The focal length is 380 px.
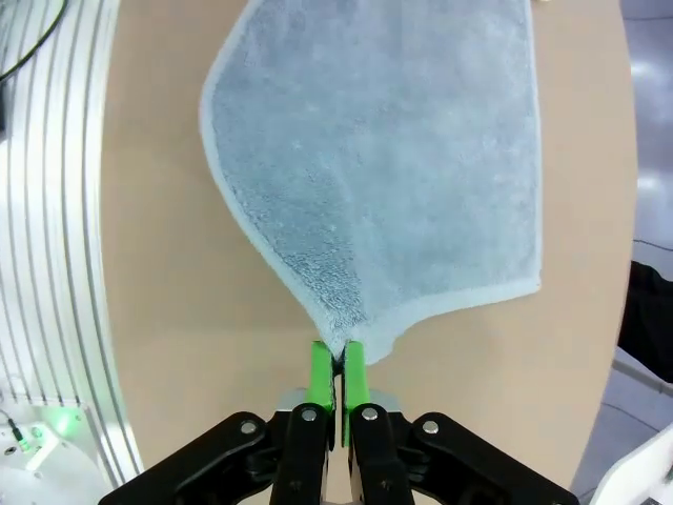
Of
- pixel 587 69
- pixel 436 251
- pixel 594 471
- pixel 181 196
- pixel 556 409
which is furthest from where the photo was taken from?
pixel 594 471

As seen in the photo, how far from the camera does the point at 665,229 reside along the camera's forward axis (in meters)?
1.645

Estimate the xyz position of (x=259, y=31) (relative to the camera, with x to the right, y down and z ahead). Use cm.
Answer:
(-6.1, -17.6, 25.1)

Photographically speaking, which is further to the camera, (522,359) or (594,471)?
(594,471)

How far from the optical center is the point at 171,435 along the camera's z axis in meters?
0.303

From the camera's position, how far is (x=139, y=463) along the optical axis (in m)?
0.440

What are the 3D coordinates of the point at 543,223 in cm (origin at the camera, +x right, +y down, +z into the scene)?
(21.0, -3.8, 35.2)

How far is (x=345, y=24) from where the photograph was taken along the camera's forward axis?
0.248 metres

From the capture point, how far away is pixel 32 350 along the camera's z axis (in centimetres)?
38.2

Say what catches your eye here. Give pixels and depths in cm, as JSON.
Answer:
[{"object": "towel", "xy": [389, 157], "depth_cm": 26.8}]

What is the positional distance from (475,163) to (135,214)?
0.276m

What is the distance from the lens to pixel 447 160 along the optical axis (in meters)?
0.282

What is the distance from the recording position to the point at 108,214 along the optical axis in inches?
10.30

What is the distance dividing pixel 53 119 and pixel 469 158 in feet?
1.517

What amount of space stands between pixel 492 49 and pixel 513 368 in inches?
13.06

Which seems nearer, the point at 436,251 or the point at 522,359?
the point at 436,251

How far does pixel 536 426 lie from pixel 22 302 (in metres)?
0.681

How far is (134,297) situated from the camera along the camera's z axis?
277 mm
